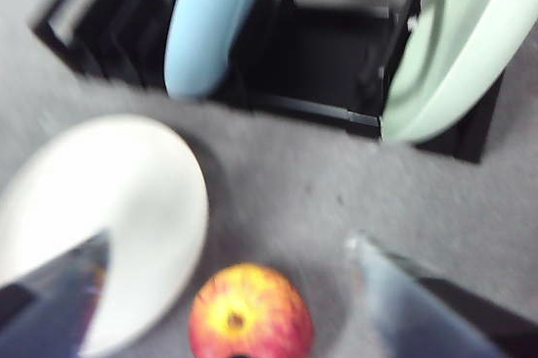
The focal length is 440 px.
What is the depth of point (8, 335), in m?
0.081
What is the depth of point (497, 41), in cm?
18.5
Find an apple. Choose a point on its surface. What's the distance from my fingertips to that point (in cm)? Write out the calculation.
Where the fingertips would meet: at (232, 242), depth: about 13.4 cm
Apple: at (251, 317), depth: about 24.2 cm
Forward = object depth - fingertip depth = 24.2 - 13.4 = 10.8 cm
Right of the fingertips: about 1.1 cm
Down from the fingertips: about 6.2 cm
Distance = sqrt(forward^2 + right^2 + down^2) = sqrt(10.8^2 + 1.1^2 + 6.2^2) = 12.5 cm
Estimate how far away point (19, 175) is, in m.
0.440
